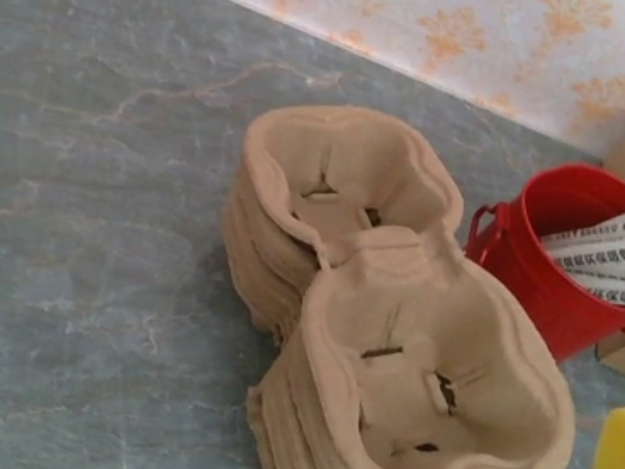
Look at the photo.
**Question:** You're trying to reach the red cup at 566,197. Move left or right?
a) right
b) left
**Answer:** a)

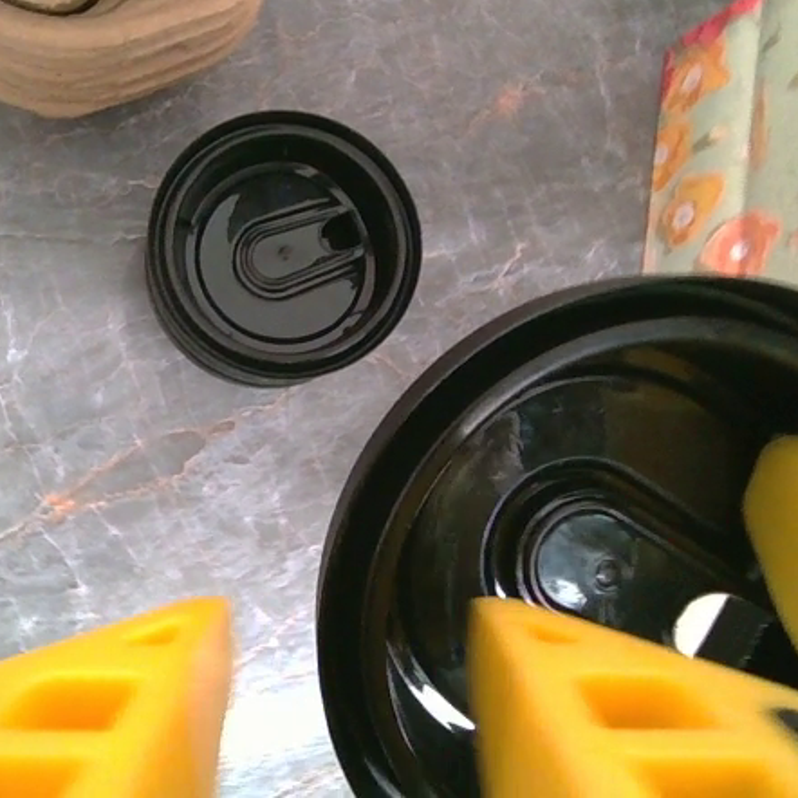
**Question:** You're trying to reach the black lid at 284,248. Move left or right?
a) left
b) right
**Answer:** a)

